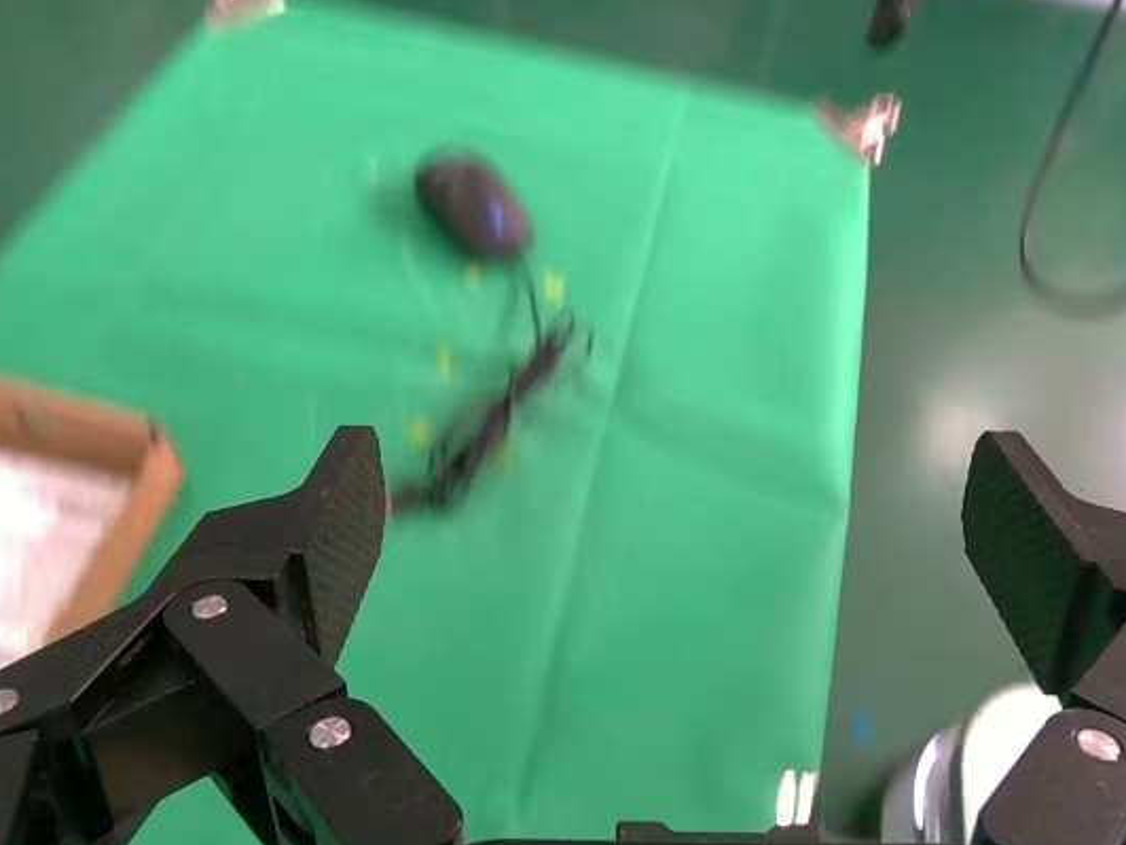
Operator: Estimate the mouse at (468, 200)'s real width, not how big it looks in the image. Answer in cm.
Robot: The mouse at (468, 200): about 5.3 centimetres.
